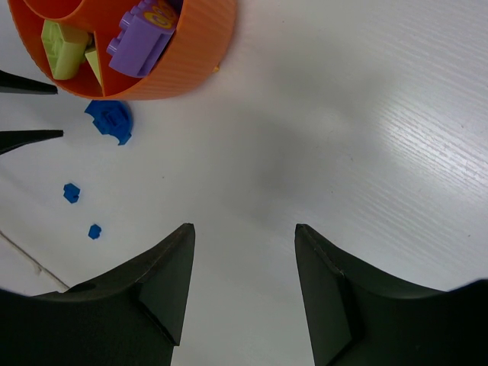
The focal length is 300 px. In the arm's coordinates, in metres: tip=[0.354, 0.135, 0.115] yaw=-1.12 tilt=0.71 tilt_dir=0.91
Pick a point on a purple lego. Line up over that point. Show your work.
Purple lego: at (148, 26)
Spot straight below the gripper: (295, 180)
Gap right in the picture ≈ -0.053 m
Gap up in the picture ≈ 0.100 m
Picture right, in the arm's axes = (cos(yaw), sin(yaw)) = (cos(-1.12), sin(-1.12)) = (0.436, -0.900)
Picture up, in the arm's axes = (-sin(yaw), cos(yaw)) = (0.900, 0.436)
Move = gap right × picture right + gap up × picture up = -0.053 × (0.436, -0.900) + 0.100 × (0.900, 0.436) = (0.067, 0.091) m
Target = tip + move = (0.354, 0.135) + (0.067, 0.091) = (0.421, 0.226) m
Length of the move = √(0.067² + 0.091²) = 0.113 m
Lined up to begin with (within 0.02 m)? 0.113 ≥ 0.02, so no
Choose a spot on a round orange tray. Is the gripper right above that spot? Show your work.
Round orange tray: at (197, 47)
Spot straight below the gripper: (295, 180)
Gap right in the picture ≈ -0.052 m
Gap up in the picture ≈ 0.099 m
Picture right, in the arm's axes = (cos(yaw), sin(yaw)) = (cos(-1.12), sin(-1.12)) = (0.436, -0.900)
Picture up, in the arm's axes = (-sin(yaw), cos(yaw)) = (0.900, 0.436)
Move = gap right × picture right + gap up × picture up = -0.052 × (0.436, -0.900) + 0.099 × (0.900, 0.436) = (0.066, 0.090) m
Target = tip + move = (0.354, 0.135) + (0.066, 0.090) = (0.420, 0.225) m
Length of the move = √(0.066² + 0.090²) = 0.112 m
Lined up (within 0.02 m)? 0.112 ≥ 0.02, so no
